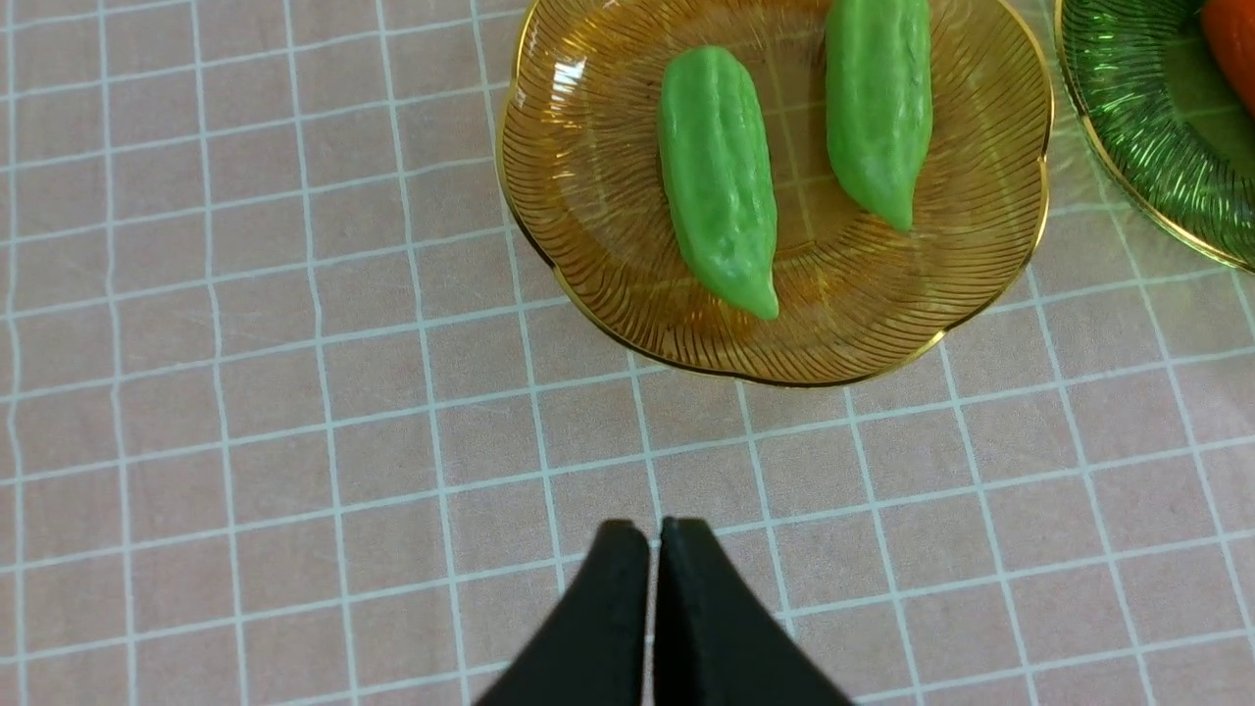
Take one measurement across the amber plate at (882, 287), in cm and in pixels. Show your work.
Physical size ≈ 24.0 cm
Edge pixels: (505, 193), (1047, 193)
Size in pixels = 1047 - 505 = 542 px
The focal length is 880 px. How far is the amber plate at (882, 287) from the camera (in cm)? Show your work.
Depth = focal length × physical size / size in pixels = 880 × 24.0 / 542 = 39.0 cm
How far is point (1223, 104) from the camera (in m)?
0.439
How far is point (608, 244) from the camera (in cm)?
42.1
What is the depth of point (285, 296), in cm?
42.3
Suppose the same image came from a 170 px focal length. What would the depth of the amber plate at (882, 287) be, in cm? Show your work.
Depth = focal length × physical size / size in pixels = 170 × 24.0 / 542 = 7.5 cm
